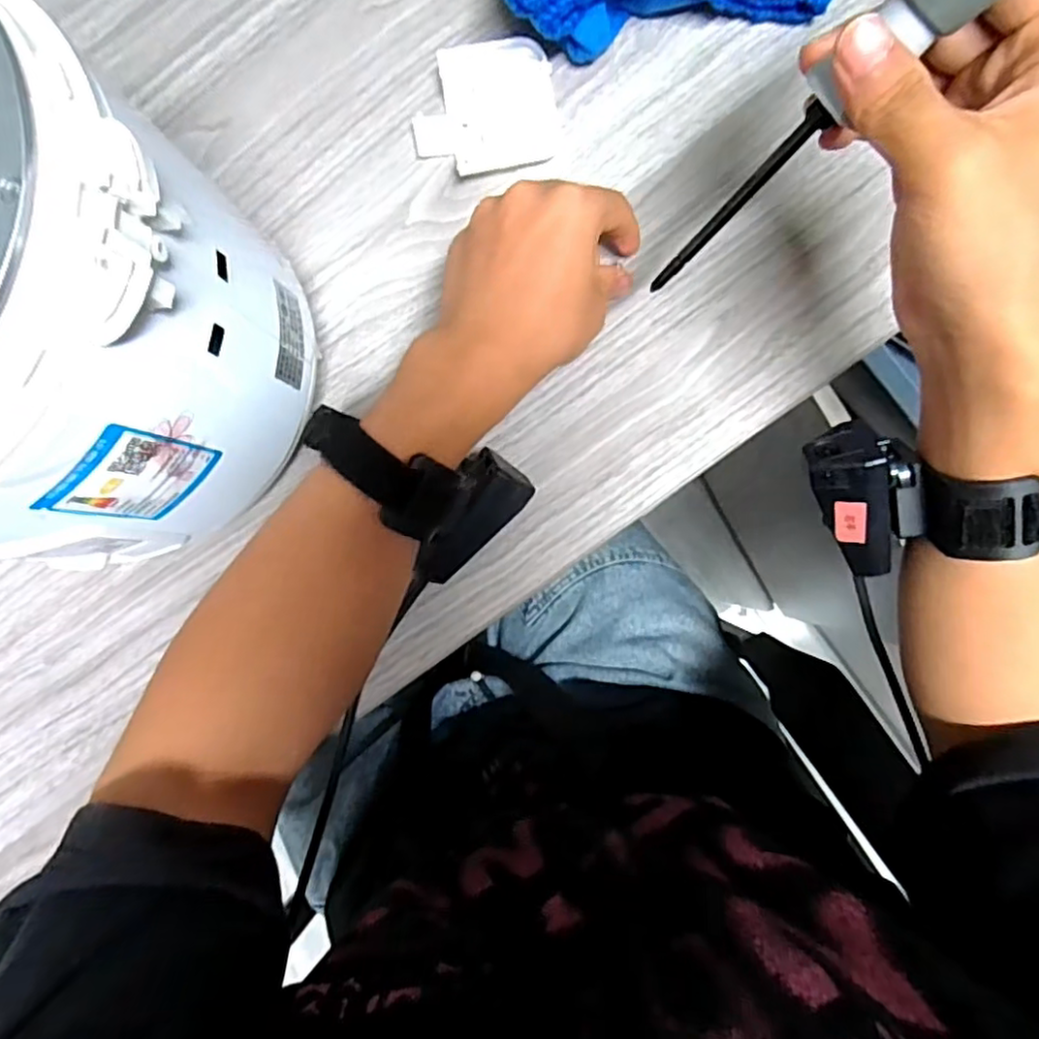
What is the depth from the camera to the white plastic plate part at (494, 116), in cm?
36.8
